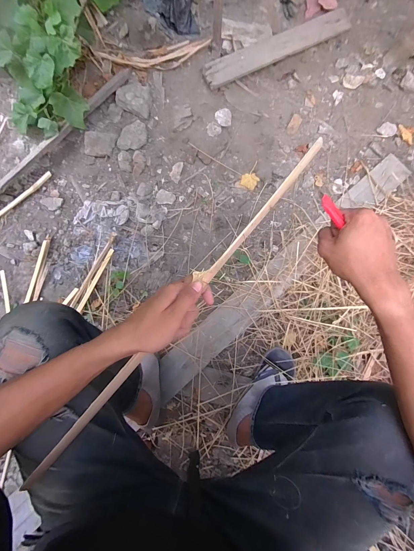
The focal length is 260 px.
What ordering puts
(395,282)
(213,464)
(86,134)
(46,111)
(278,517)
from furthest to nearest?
(86,134), (46,111), (213,464), (278,517), (395,282)

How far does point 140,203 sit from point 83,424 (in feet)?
2.385

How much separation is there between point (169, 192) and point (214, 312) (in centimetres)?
46.4

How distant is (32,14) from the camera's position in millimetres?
685

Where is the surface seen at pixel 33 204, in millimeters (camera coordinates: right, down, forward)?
(-620, -252, 911)

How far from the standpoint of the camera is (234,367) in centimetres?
78.2

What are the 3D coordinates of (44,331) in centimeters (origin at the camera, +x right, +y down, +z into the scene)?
(-22.1, 7.6, 34.8)

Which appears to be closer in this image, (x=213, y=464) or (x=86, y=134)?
(x=213, y=464)

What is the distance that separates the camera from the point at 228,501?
42.3 centimetres

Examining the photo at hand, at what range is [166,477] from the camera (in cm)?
45.3

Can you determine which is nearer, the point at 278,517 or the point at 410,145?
the point at 278,517

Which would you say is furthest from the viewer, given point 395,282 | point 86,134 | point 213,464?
point 86,134

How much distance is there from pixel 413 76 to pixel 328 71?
0.301 metres

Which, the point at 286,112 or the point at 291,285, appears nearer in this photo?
the point at 291,285

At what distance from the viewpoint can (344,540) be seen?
32.5cm

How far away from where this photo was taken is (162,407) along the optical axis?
0.760m

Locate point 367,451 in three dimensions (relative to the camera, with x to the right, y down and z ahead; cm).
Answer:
(20.0, 21.9, 31.8)

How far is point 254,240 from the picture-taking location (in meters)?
0.917

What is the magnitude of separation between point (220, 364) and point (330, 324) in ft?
1.200

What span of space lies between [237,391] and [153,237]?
1.869 ft

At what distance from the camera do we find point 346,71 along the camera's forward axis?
3.117ft

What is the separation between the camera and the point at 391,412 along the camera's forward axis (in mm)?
321

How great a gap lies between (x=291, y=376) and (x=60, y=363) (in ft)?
2.060
